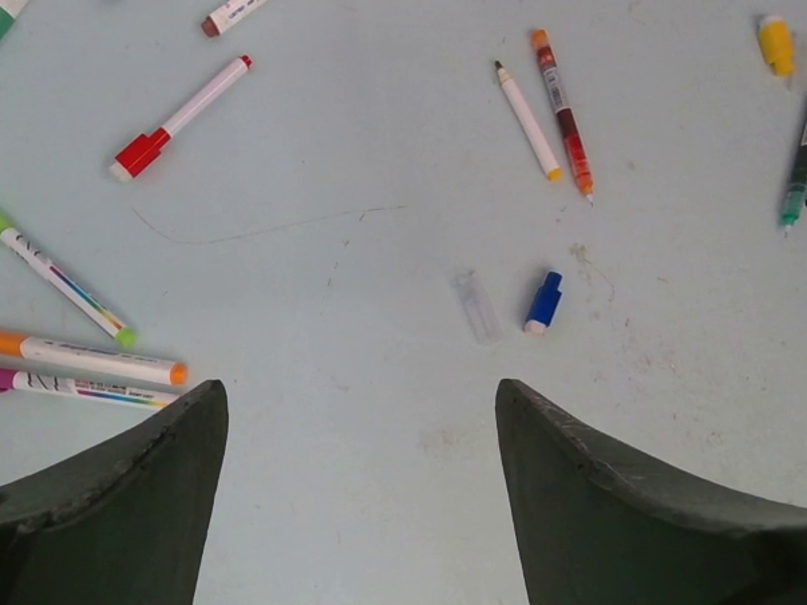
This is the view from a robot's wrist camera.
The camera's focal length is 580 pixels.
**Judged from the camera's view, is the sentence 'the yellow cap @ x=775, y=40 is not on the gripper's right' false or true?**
false

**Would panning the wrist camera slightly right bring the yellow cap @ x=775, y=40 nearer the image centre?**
yes

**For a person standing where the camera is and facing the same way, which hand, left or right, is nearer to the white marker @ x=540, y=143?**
right

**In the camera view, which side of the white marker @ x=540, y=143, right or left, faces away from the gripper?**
right

